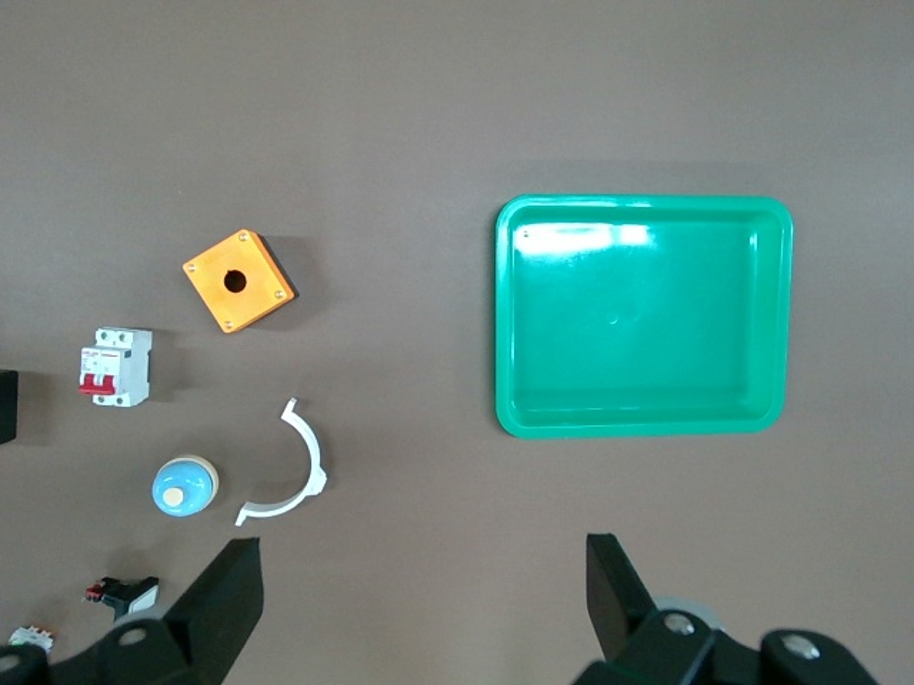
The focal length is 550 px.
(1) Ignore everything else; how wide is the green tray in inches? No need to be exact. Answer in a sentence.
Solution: The width across the green tray works out to 13 inches.
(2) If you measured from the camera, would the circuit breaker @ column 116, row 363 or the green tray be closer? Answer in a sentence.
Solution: Out of the circuit breaker @ column 116, row 363 and the green tray, closest to the camera is the circuit breaker.
